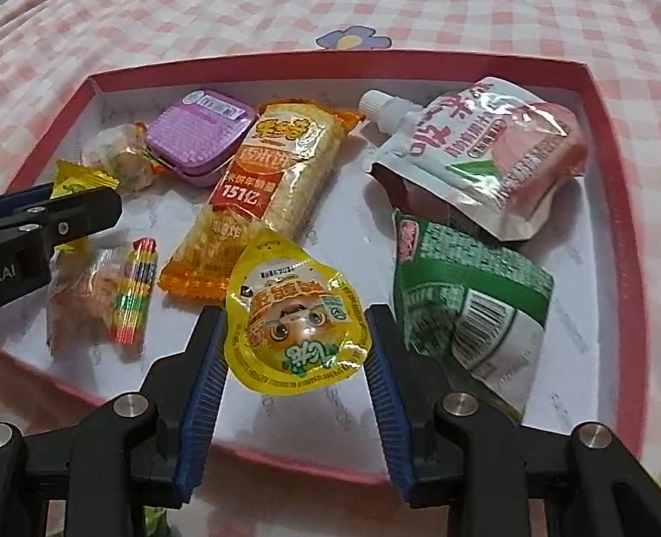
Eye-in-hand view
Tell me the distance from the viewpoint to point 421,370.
94 millimetres

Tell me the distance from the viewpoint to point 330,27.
286 millimetres

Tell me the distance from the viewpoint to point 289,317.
115 millimetres

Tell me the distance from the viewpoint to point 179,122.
212 millimetres

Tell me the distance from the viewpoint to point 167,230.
199 millimetres

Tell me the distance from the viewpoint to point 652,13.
251 millimetres

